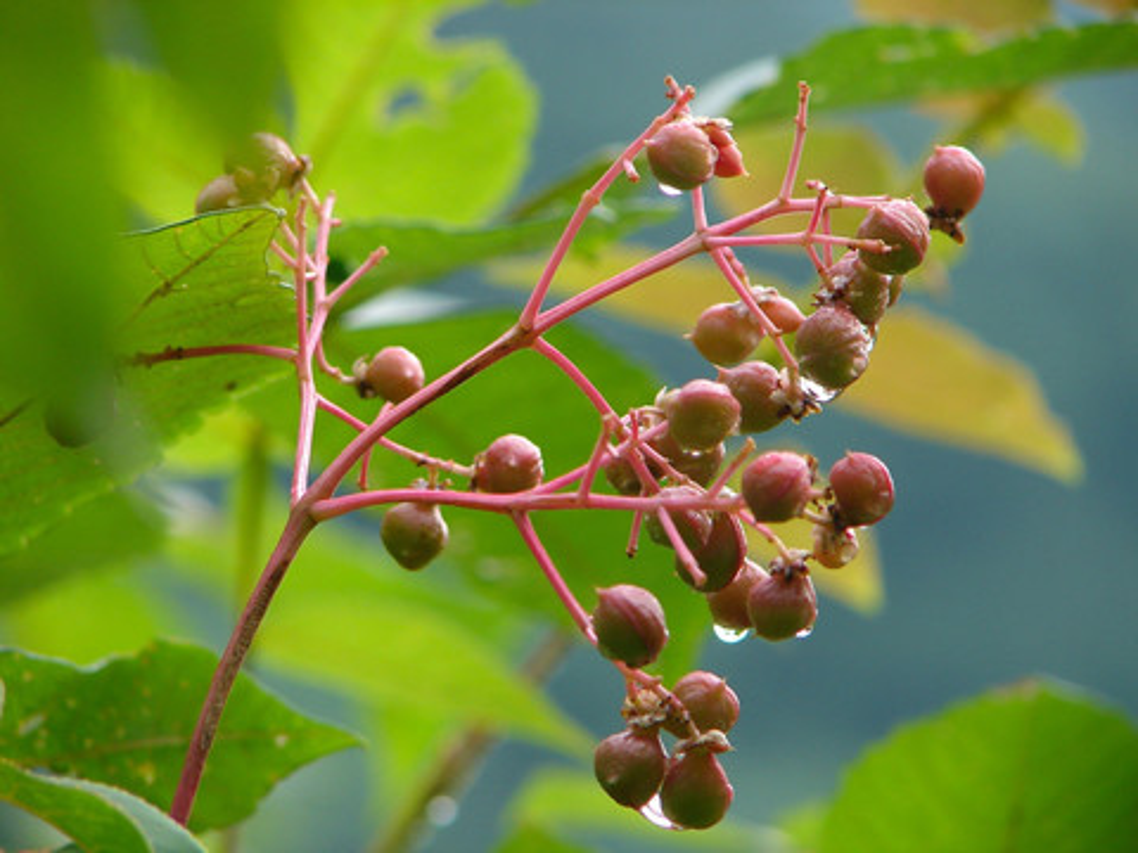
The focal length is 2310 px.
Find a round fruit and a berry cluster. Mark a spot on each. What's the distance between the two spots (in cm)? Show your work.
Round fruit: at (833, 347), depth ~ 20.8 cm
Berry cluster: at (638, 441), depth ~ 21.5 cm
Gap in the image plane ~ 1.9 cm
Depth gap = 21.5 - 20.8 = 0.7 cm
Distance = sqrt(gap in the image plane**2 + depth gap**2) = sqrt(1.9**2 + 0.7**2) = 2.0 cm
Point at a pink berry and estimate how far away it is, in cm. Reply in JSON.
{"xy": [629, 624], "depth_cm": 21.0}
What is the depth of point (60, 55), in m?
0.131
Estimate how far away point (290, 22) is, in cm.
13.5
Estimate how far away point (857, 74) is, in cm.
31.4
